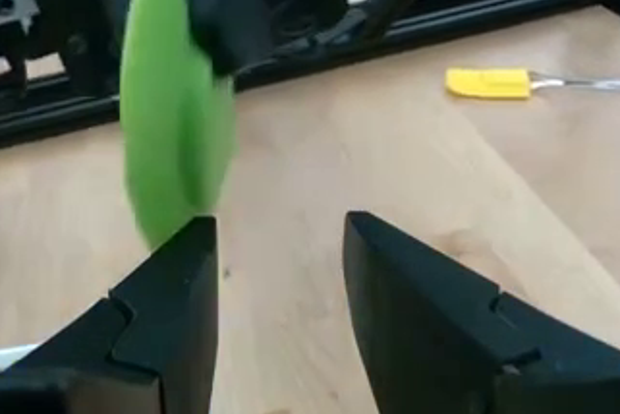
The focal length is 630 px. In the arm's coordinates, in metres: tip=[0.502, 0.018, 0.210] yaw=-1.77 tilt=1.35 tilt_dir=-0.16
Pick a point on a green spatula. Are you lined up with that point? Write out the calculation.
Green spatula: at (176, 99)
Spot straight below the gripper: below the picture
Gap right in the picture ≈ -0.011 m
Gap up in the picture ≈ -0.001 m
Picture right, in the arm's axes = (cos(yaw), sin(yaw)) = (cos(-1.77), sin(-1.77)) = (-0.198, -0.980)
Picture up, in the arm's axes = (-sin(yaw), cos(yaw)) = (0.980, -0.198)
Move = gap right × picture right + gap up × picture up = -0.011 × (-0.198, -0.980) + (-0.001) × (0.980, -0.198) = (0.001, 0.011) m
Goal = tip + move = (0.502, 0.018) + (0.001, 0.011) = (0.503, 0.029) m
Distance to move = √(0.001² + 0.011²) = 0.011 m
Lined up (within 0.02 m)? 0.011 < 0.02, so yes
